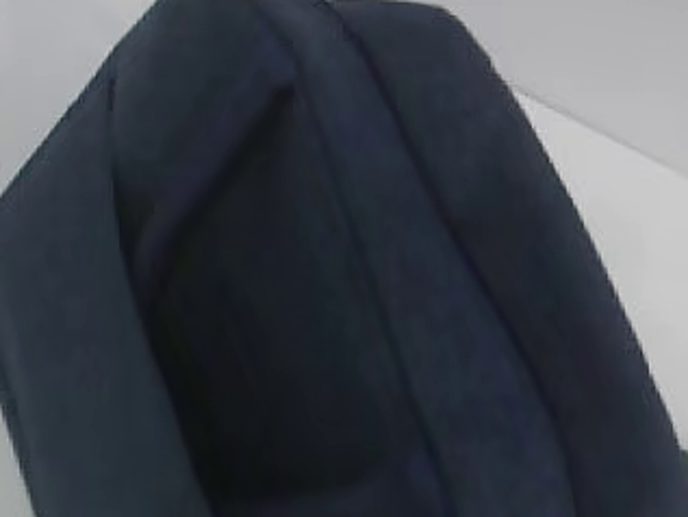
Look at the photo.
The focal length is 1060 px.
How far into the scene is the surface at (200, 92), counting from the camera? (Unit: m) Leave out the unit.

0.290

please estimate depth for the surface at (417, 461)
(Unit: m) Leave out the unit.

0.233

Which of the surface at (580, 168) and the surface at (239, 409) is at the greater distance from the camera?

surface at (580, 168)

